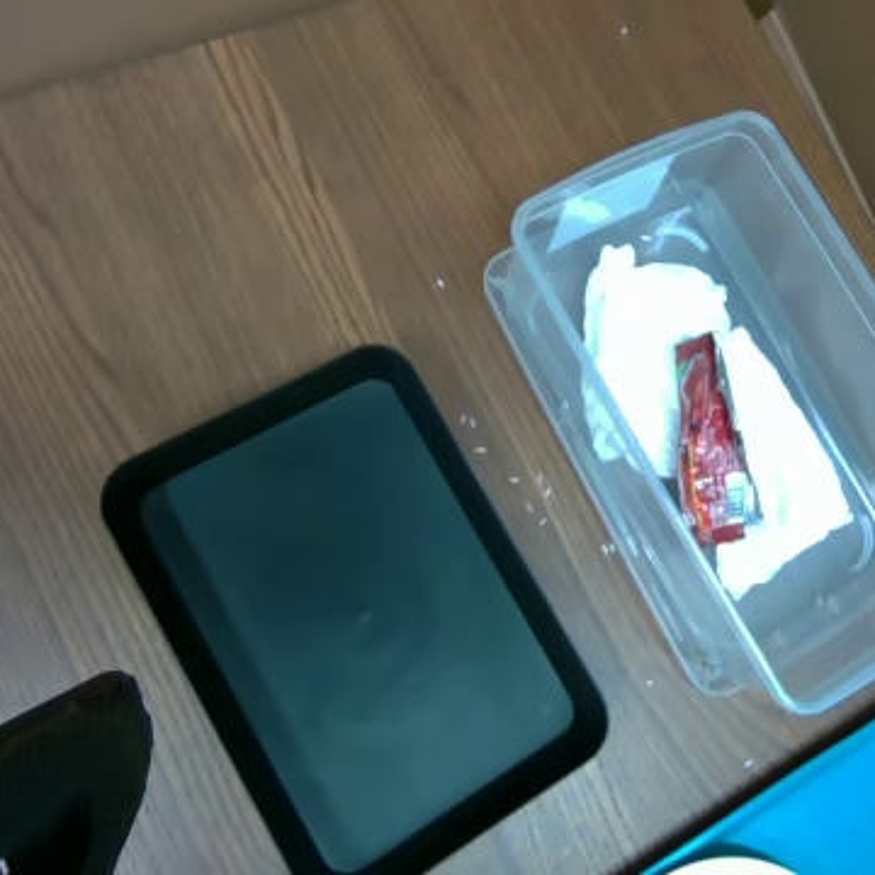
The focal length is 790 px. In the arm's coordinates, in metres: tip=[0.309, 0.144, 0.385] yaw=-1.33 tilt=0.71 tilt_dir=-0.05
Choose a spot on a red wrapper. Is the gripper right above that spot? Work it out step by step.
Red wrapper: at (718, 501)
Going straight down, the gripper lands at: (369, 635)
Offset right in the picture ≈ 0.210 m
Offset up in the picture ≈ 0.083 m
Picture right, in the arm's axes = (cos(yaw), sin(yaw)) = (cos(-1.33), sin(-1.33)) = (0.238, -0.971)
Picture up, in the arm's axes = (-sin(yaw), cos(yaw)) = (0.971, 0.238)
Move = offset right · picture right + offset up · picture up = 0.210 · (0.238, -0.971) + 0.083 · (0.971, 0.238) = (0.131, -0.184) m
New position = tip + move = (0.309, 0.144) + (0.131, -0.184) = (0.440, -0.040) m
Distance to move = √(0.131² + (-0.184)²) = 0.226 m
Lined up (within 0.02 m)? 0.226 ≥ 0.02, so no
